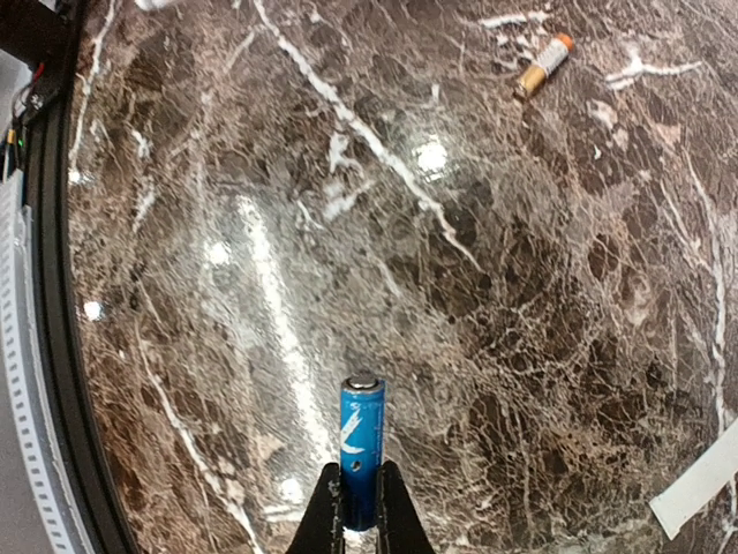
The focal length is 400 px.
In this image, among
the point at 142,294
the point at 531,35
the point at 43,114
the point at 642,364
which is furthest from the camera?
the point at 43,114

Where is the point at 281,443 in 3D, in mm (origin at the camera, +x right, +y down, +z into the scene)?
(-35, 77, 170)

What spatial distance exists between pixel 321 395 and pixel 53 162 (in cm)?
29.2

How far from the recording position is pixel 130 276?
20.7 cm

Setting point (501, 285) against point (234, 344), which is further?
point (234, 344)

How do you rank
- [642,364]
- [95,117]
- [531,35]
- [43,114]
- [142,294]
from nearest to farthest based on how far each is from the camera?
[642,364], [531,35], [142,294], [95,117], [43,114]

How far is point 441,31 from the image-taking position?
17.6 centimetres

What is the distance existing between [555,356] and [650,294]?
0.168 feet

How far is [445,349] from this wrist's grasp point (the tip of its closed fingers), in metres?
0.08

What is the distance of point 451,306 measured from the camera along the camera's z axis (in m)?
0.16

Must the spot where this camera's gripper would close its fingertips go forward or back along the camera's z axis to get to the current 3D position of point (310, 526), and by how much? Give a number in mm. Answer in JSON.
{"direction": "back", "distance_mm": 29}

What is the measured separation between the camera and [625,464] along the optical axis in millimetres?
129

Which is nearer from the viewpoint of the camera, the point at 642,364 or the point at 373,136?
the point at 642,364

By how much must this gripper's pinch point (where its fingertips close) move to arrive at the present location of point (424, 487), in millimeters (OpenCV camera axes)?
(28, 37, 57)

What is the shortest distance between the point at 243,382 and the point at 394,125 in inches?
5.55

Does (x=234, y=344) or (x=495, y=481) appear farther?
(x=234, y=344)

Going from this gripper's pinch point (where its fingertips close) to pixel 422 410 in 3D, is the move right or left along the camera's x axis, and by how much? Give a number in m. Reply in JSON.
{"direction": "right", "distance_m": 0.026}

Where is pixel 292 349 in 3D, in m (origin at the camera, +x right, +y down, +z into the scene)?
(-0.030, 0.032, 0.174)

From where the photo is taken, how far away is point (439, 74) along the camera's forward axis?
173mm

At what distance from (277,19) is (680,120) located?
235mm

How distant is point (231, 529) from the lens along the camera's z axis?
6.71 inches

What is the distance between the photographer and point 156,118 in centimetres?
22.1

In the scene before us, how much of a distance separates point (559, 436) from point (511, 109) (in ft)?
0.48

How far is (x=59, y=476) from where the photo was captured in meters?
0.21

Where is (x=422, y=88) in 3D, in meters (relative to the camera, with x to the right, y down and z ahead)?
(0.031, -0.092, 0.175)

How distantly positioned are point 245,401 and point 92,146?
0.726 ft

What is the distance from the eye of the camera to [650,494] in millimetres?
122
